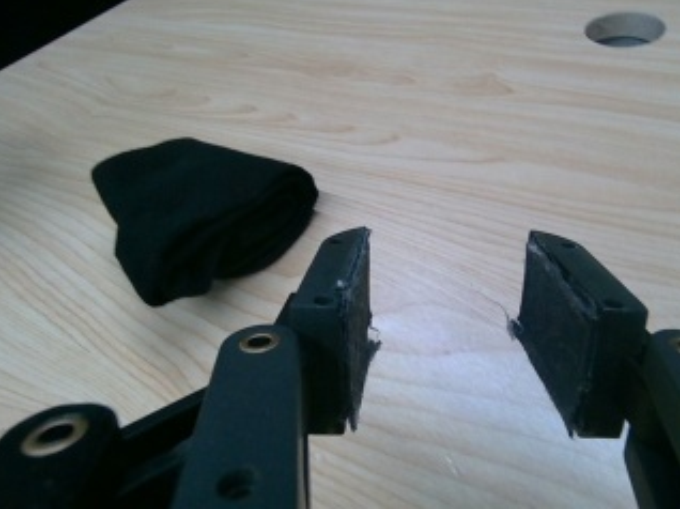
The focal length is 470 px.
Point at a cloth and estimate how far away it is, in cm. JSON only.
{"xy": [204, 214], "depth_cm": 19.4}
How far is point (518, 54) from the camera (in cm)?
31.0
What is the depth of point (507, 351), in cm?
17.2
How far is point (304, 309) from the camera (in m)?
0.076
